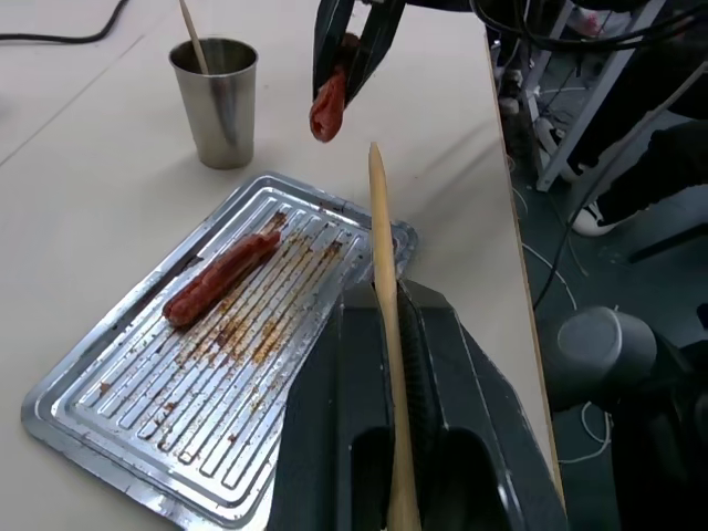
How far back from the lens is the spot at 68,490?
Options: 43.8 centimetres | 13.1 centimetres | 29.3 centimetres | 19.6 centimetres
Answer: 19.6 centimetres
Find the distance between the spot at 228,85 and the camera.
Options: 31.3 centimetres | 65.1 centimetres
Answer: 31.3 centimetres
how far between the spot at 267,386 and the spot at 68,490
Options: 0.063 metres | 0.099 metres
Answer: 0.099 metres
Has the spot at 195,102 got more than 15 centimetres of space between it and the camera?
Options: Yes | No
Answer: Yes
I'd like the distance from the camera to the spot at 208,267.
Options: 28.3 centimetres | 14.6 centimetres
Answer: 28.3 centimetres
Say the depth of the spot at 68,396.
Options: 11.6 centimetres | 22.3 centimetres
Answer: 22.3 centimetres
